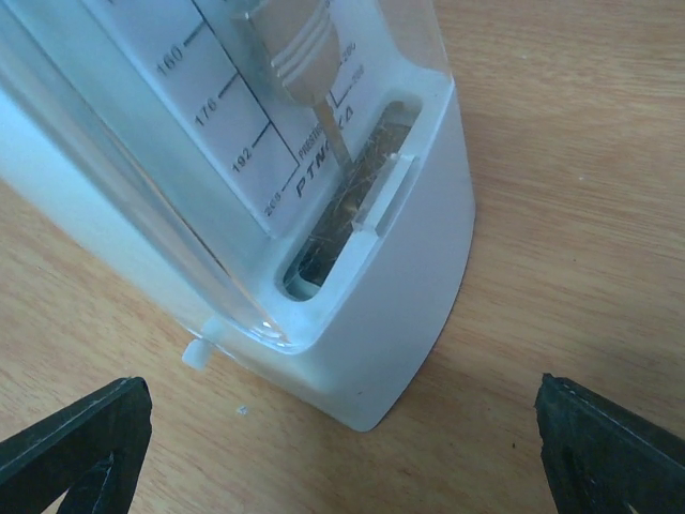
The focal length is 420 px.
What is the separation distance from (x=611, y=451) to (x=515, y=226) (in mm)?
94

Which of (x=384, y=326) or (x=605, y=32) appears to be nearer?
(x=384, y=326)

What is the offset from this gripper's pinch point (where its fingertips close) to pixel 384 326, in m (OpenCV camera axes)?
(0.011, -0.016, 0.009)

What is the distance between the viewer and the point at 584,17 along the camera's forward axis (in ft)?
0.622

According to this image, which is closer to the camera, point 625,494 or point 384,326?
point 625,494

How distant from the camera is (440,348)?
13.8 cm

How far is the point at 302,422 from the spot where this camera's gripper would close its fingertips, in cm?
4.8

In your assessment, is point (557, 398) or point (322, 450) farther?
point (322, 450)

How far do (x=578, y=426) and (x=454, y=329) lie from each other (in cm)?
6.2

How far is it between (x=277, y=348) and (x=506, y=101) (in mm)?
152

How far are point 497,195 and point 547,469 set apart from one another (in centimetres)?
9.8

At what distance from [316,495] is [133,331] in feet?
0.313

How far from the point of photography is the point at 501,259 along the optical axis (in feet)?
0.482

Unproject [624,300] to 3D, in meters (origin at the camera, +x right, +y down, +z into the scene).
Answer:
(0.090, 0.015, 0.132)

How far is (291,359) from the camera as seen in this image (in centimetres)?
8.4

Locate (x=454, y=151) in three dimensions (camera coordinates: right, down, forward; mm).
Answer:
(30, -27, 109)

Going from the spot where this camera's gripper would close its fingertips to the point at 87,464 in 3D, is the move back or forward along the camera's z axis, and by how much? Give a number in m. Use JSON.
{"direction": "back", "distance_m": 0.022}

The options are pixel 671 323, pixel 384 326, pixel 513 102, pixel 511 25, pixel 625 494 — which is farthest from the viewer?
pixel 511 25

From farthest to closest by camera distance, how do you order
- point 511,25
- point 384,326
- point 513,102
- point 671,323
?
1. point 511,25
2. point 513,102
3. point 671,323
4. point 384,326

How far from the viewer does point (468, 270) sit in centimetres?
14.8

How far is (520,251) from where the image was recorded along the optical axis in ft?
0.482

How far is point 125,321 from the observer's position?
170 mm

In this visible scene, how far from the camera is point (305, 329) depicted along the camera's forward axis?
3.24 inches

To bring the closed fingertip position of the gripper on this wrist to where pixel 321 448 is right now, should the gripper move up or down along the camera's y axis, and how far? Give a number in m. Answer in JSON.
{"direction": "down", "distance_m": 0.027}

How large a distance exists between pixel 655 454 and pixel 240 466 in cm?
11.5

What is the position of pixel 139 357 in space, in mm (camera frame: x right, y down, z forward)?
(-77, 40, 161)

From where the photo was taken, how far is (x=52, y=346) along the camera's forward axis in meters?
0.173
